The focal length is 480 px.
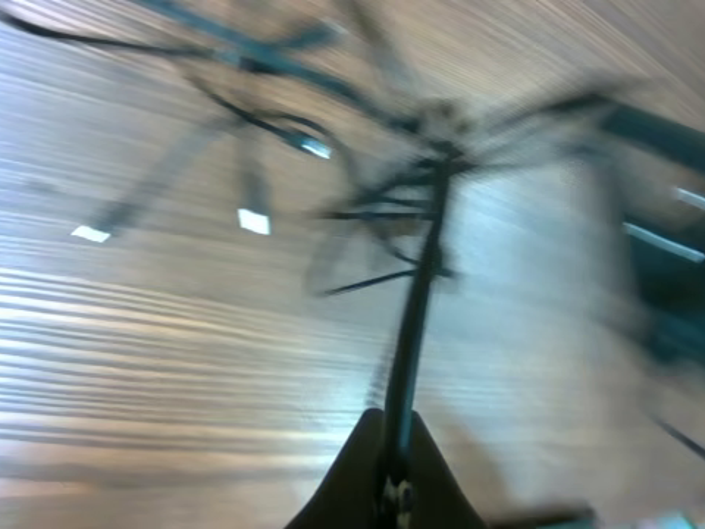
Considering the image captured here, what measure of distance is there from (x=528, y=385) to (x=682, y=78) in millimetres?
321

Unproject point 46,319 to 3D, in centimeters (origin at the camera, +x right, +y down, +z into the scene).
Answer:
(-17.1, 3.1, 28.2)

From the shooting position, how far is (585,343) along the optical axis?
48.1 cm

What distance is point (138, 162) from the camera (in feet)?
0.886

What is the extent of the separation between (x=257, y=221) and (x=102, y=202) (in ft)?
0.277

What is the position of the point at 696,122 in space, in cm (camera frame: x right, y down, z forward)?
(33.1, -13.7, 42.6)

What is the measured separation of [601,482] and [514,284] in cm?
38.5

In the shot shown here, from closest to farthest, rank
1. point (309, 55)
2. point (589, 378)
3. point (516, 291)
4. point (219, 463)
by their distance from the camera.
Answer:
point (309, 55)
point (219, 463)
point (516, 291)
point (589, 378)

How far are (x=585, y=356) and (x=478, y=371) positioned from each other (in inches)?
5.70

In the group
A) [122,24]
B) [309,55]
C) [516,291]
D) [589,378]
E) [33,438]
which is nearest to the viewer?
[122,24]

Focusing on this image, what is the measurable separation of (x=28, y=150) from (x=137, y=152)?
48 millimetres

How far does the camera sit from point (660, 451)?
2.101 feet

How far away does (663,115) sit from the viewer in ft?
1.333

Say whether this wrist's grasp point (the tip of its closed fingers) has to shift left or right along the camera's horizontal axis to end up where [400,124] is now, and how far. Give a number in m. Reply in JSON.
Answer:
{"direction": "right", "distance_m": 0.025}

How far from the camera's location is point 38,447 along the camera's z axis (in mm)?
307

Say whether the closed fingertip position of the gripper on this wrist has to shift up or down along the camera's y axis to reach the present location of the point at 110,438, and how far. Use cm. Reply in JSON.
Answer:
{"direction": "down", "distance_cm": 7.9}

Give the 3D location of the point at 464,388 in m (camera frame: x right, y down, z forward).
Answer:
(0.105, 0.115, 0.435)

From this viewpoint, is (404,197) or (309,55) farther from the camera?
(404,197)

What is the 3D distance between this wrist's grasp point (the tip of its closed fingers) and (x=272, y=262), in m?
0.235

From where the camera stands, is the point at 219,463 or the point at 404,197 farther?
the point at 219,463

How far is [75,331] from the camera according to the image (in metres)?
0.290

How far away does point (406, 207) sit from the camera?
0.342 metres

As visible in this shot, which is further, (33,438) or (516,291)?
(516,291)

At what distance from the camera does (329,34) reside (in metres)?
0.282

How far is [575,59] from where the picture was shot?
350mm

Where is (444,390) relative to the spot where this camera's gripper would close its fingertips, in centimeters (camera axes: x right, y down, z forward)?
(7.6, 7.9, 32.9)

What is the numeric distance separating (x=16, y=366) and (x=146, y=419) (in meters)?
0.081
